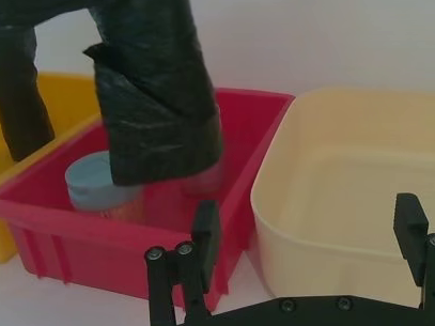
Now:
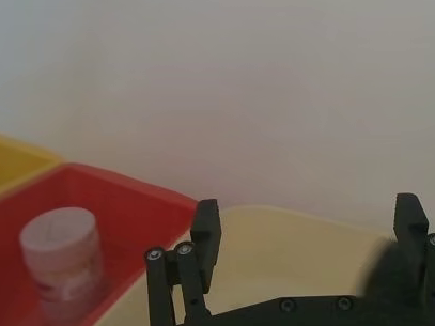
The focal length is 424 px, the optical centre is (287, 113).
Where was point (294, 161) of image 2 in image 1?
[340, 59]
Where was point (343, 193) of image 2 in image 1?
[382, 79]
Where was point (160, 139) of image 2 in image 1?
[218, 60]
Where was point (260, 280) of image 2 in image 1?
[332, 149]
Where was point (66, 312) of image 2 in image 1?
[206, 177]
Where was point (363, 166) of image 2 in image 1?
[397, 52]
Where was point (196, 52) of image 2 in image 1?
out of view
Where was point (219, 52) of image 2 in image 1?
out of view
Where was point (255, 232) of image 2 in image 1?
[327, 110]
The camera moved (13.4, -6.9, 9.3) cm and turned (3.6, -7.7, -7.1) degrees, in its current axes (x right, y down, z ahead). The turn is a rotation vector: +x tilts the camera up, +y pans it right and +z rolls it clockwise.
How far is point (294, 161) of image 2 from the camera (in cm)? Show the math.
In image 1: (340, 59)
Lens distortion: small
Without the rotation = (340, 59) rotated by (-3.6, 7.7, 7.1) degrees = (403, 95)
Disparity in x = 403 - 294 = 109 px
Pixels from centre = 403 - 287 = 116 px
Depth = (focal length · move right - pixels from centre · move ahead) / disparity = (424 · 13.4 - 116 · 9.3) / 109 = (5681.6 - 1078.8) / 109 = 4602.8 / 109 = 42.2 cm
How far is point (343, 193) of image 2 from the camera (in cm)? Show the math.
In image 1: (382, 79)
Lens distortion: small
Without the rotation = (382, 79) rotated by (-3.6, 7.7, 7.1) degrees = (446, 121)
Disparity in x = 446 - 343 = 103 px
Pixels from centre = 446 - 287 = 159 px
Depth = (focal length · move right - pixels from centre · move ahead) / disparity = (424 · 13.4 - 159 · 9.3) / 103 = (5681.6 - 1478.7) / 103 = 4202.9 / 103 = 40.8 cm
